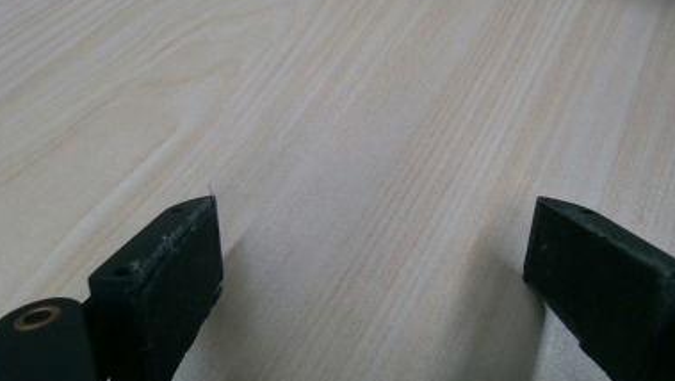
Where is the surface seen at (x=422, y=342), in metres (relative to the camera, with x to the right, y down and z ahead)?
(0.021, 0.038, 0.095)

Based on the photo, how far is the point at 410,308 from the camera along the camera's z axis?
0.099 meters

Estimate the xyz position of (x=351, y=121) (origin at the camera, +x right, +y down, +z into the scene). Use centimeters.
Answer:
(0.5, -2.2, 12.7)

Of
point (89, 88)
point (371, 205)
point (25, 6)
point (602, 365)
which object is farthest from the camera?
point (25, 6)

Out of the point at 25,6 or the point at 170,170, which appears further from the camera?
the point at 25,6

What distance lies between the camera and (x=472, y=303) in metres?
0.099

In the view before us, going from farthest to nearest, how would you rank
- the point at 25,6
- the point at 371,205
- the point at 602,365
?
the point at 25,6, the point at 371,205, the point at 602,365

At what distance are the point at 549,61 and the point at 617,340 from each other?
0.107m

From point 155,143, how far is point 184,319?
0.070m

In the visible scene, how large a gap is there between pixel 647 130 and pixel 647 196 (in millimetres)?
26

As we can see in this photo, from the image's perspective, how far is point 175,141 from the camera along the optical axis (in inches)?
4.88

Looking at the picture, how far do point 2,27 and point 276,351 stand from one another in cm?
16.4

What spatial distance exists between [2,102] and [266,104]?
0.090 meters

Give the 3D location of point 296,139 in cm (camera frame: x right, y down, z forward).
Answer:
(-1.3, -1.6, 12.4)

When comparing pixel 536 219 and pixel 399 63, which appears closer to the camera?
pixel 536 219

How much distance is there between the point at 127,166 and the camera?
119 mm

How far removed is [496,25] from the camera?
0.149 meters

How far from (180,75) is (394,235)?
94mm

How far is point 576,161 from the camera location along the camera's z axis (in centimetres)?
11.9

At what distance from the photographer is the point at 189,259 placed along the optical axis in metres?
0.075

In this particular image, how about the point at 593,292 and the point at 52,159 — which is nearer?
the point at 593,292

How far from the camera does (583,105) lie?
130mm

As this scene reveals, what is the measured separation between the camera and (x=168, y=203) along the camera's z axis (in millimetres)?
113
